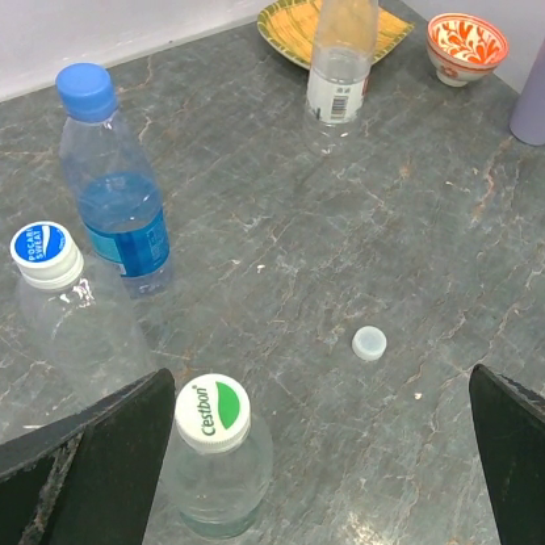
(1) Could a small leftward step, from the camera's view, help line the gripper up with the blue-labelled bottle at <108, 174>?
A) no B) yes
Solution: B
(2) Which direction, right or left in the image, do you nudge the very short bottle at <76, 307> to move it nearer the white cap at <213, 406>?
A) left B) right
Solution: B
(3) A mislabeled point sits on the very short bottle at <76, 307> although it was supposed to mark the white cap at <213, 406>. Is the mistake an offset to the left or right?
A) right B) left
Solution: B
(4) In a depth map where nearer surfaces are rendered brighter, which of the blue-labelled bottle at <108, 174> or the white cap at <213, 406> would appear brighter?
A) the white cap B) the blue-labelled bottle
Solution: A
